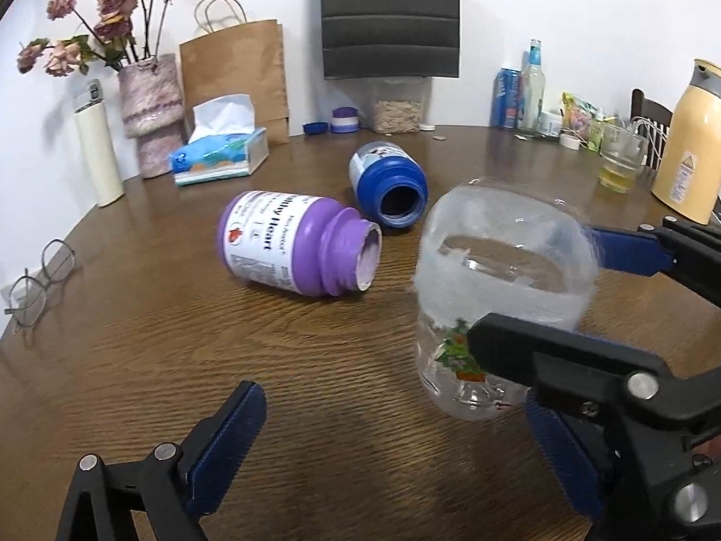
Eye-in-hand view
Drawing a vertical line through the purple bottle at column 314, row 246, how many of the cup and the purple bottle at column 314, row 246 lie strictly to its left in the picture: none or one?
None.

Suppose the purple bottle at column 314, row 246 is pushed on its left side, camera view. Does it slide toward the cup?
Yes.

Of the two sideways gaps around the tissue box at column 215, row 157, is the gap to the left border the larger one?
No.

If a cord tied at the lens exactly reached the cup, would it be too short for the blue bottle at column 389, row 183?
No.

